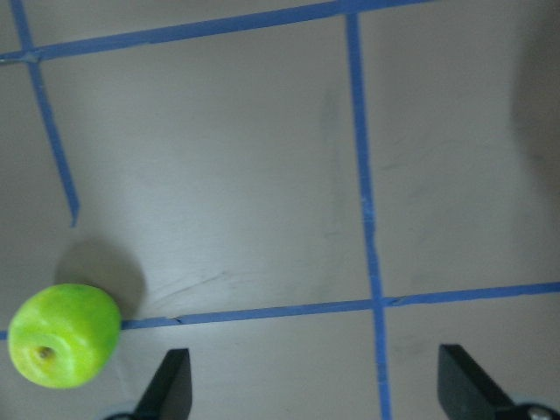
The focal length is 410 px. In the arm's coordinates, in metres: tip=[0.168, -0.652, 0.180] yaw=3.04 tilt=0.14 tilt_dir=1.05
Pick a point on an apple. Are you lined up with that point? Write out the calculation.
Apple: pixel (63, 332)
Where the gripper would land: (308, 228)
Error right in the picture ≈ -0.185 m
Error up in the picture ≈ -0.064 m
Picture right, in the arm's axes = (cos(yaw), sin(yaw)) = (cos(3.04), sin(3.04)) = (-0.995, 0.101)
Picture up, in the arm's axes = (-sin(yaw), cos(yaw)) = (-0.101, -0.995)
Move = error right × picture right + error up × picture up = -0.185 × (-0.995, 0.101) + (-0.064) × (-0.101, -0.995) = (0.191, 0.045) m
New position = tip + move = (0.168, -0.652) + (0.191, 0.045) = (0.359, -0.607) m
Distance to move = √(0.191² + 0.045²) = 0.196 m
Lined up (within 0.02 m)? 0.196 ≥ 0.02, so no
